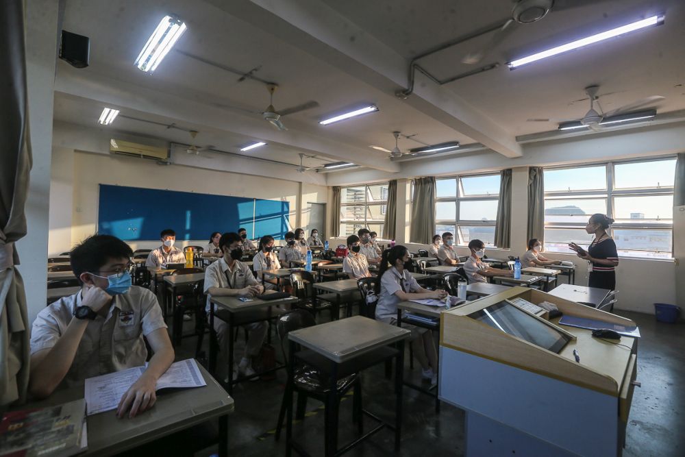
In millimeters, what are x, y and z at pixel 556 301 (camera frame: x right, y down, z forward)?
(1565, 536, 2309)

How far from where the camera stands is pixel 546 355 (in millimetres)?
1309

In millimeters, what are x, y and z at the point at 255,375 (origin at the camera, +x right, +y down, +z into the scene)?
(-702, 1184, 2539)

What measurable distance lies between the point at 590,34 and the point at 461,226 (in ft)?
18.5

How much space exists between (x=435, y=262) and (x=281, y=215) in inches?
210

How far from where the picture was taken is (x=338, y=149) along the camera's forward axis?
709cm

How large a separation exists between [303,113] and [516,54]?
122 inches

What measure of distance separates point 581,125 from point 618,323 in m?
4.23

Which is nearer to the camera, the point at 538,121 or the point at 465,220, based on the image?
the point at 538,121

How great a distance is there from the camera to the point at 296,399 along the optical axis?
97.6 inches

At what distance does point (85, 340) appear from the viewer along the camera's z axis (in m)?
1.40

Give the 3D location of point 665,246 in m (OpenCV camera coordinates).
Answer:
(5.75, 0.33, 5.62)

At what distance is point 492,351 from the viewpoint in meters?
1.47

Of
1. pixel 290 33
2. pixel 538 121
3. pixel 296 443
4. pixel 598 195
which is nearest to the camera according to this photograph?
pixel 296 443

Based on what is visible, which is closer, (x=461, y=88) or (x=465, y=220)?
(x=461, y=88)

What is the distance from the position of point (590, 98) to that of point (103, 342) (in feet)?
18.5

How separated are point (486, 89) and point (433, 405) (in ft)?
12.3

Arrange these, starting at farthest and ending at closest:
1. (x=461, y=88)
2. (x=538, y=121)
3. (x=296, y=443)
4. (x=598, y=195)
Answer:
(x=598, y=195) > (x=538, y=121) > (x=461, y=88) > (x=296, y=443)

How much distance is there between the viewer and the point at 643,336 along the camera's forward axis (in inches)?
166

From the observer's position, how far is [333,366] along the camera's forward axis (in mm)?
1610

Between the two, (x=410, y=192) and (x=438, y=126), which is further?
(x=410, y=192)

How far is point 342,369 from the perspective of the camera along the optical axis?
1.75 m

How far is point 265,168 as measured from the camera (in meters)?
9.32
